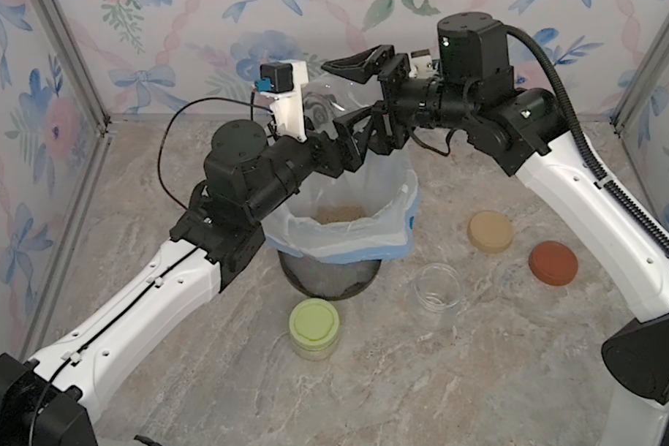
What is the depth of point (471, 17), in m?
0.571
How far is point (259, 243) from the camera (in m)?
0.603
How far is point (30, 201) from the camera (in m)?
0.983
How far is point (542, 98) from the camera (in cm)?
55.3
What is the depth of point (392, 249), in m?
0.774
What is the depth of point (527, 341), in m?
0.912
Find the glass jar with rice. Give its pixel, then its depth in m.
(441, 287), 0.971 m
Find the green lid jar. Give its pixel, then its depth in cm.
(313, 325), 85.8 cm
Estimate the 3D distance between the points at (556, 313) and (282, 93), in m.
0.647
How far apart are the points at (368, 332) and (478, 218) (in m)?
0.316
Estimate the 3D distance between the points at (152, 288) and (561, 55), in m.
0.977
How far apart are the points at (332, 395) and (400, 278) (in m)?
0.240
